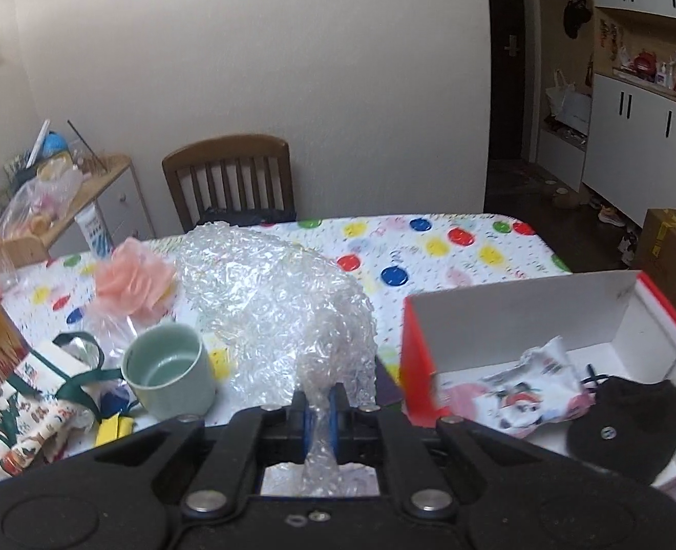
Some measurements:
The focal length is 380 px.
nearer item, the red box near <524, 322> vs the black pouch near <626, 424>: black pouch
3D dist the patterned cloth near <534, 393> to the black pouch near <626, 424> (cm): 10
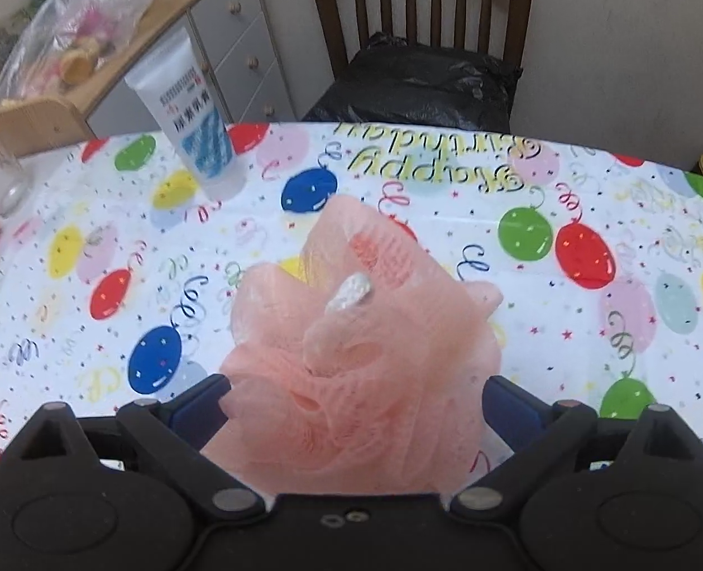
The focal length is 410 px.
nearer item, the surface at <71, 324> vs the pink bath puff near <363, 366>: pink bath puff near <363, 366>
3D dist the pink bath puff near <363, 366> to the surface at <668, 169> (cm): 31
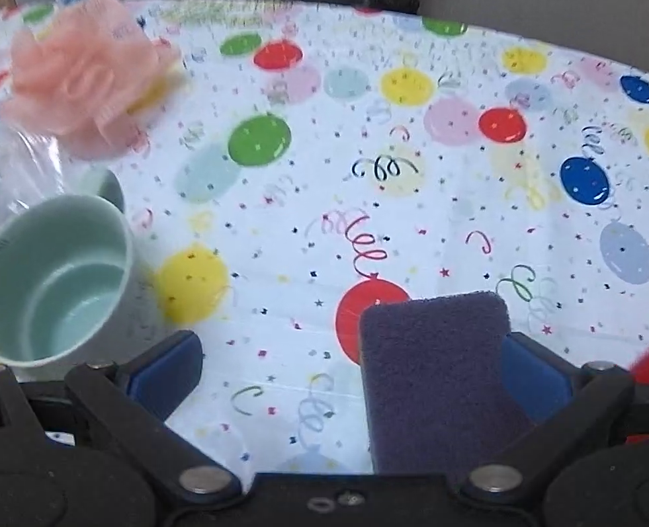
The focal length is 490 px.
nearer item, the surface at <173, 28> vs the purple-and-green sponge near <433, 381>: purple-and-green sponge near <433, 381>
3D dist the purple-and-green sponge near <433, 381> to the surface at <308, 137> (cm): 19
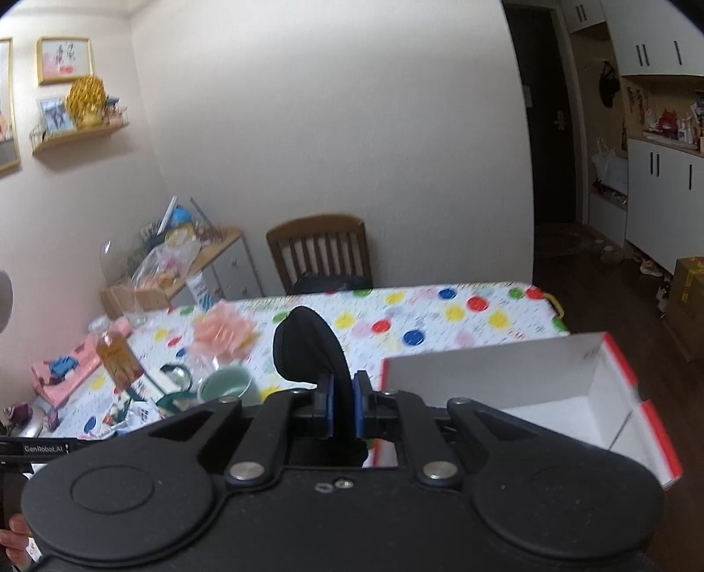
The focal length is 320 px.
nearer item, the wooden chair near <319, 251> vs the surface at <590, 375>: surface at <590, 375>
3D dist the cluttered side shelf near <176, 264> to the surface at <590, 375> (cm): 116
